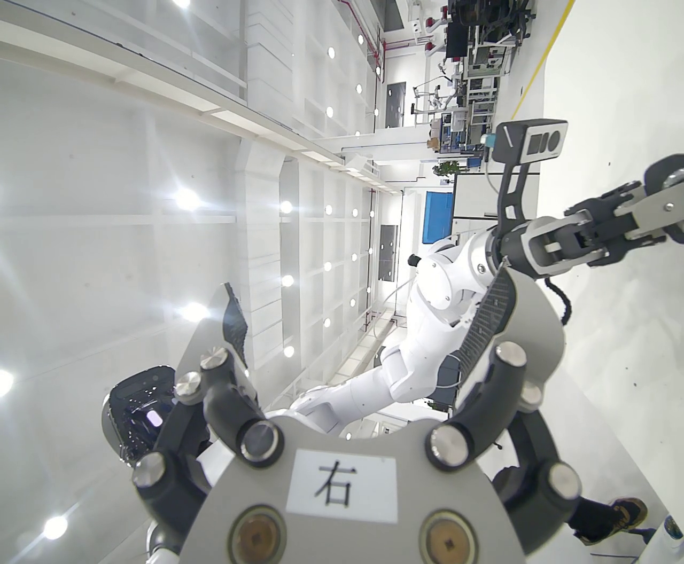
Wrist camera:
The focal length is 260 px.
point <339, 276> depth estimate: 6.51 m.
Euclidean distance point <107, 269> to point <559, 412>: 5.40 m.
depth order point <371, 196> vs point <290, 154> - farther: Point <371, 196>.
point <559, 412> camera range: 1.90 m.
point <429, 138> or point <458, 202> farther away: Point <429, 138>.
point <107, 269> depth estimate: 3.35 m.
